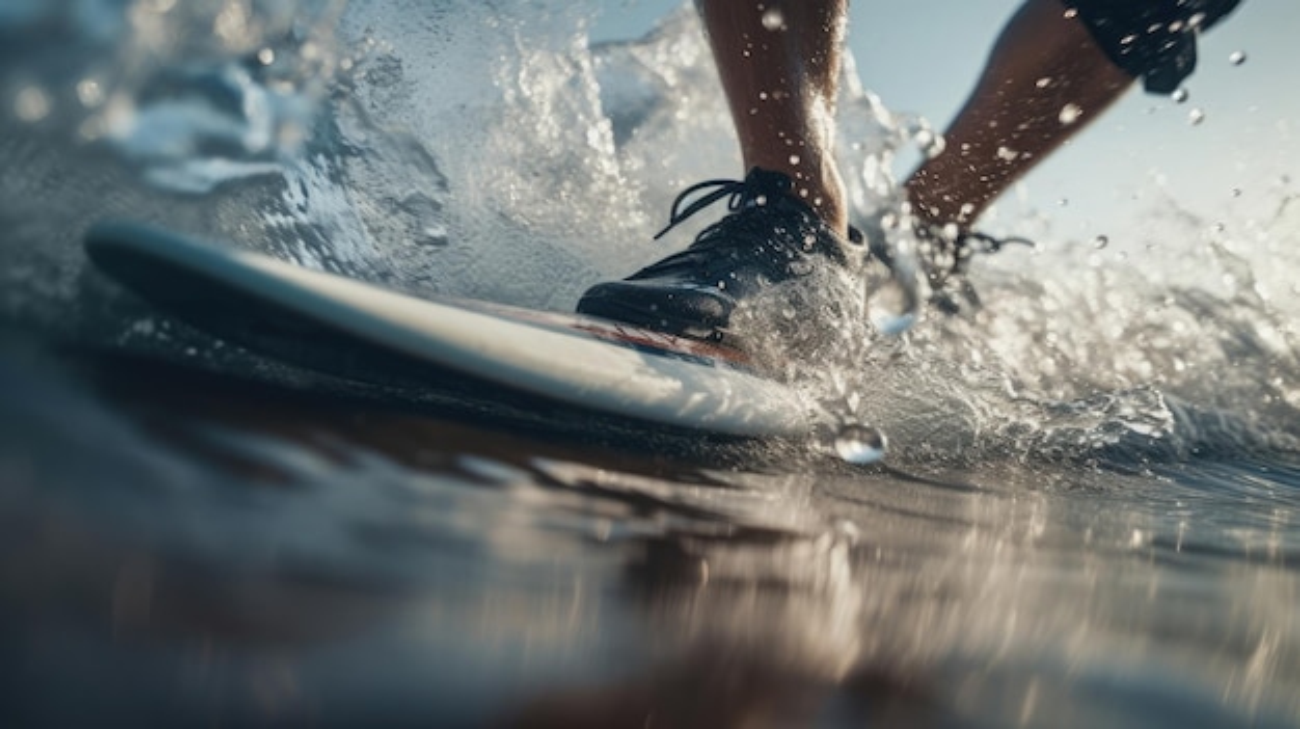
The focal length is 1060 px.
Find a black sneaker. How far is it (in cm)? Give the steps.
Pixel: (725, 260)
Edge pixels: (578, 312), (819, 217)
Size in pixels = √((819 - 578)² + (312 - 217)²) = 259 px
Real size ≈ 23.8 cm
Distance from the camera = focal length × real size / size in pixels = 1060 × 23.8 / 259 = 97.4 cm
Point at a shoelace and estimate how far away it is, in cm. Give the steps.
Pixel: (705, 200)
Edge pixels: (655, 235), (746, 183)
Size in pixels = √((746 - 655)² + (235 - 183)²) = 105 px
Real size ≈ 11.0 cm
Distance from the camera = focal length × real size / size in pixels = 1060 × 11.0 / 105 = 111.0 cm
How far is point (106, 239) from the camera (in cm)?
53.9
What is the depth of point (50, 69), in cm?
52.7
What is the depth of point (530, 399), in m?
0.64
